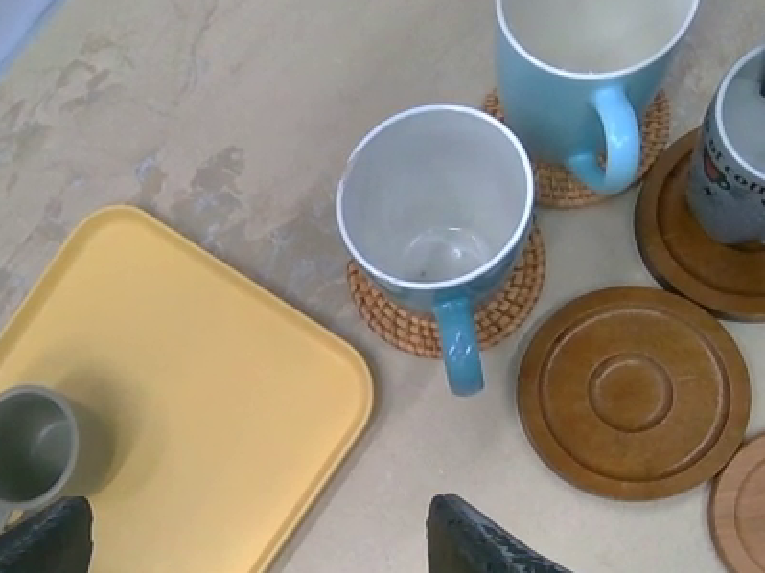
Q: Please find the distance between the yellow tray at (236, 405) and the gripper's fingertips. Report lengths in mm.
A: 280
